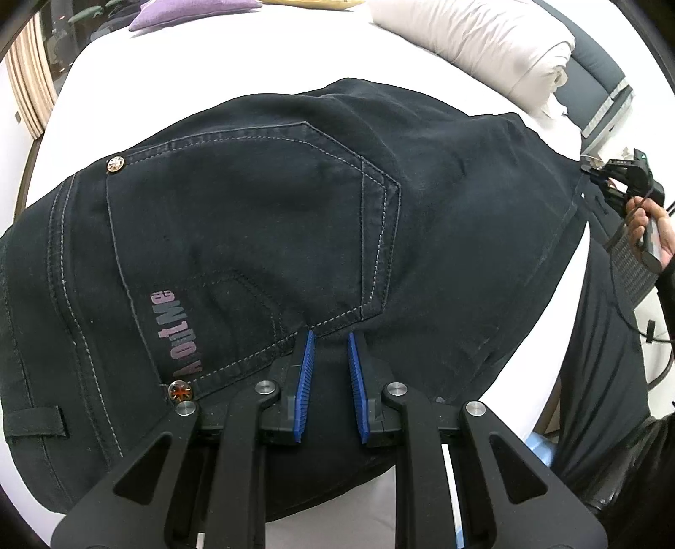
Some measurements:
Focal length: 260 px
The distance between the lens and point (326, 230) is 15 centimetres.
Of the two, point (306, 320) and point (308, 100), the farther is point (308, 100).
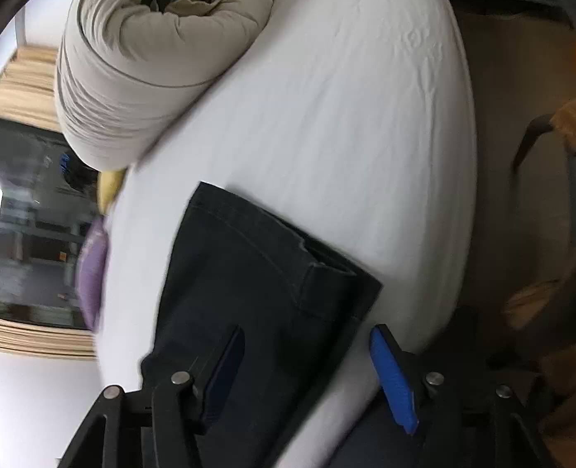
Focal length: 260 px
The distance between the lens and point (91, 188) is 245 centimetres.
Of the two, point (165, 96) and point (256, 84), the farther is point (165, 96).
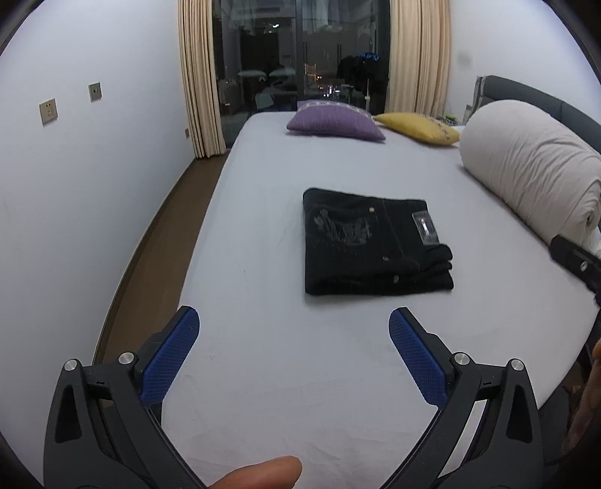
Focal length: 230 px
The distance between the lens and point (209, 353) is 32 centimetres.
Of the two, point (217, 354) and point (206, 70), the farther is point (206, 70).
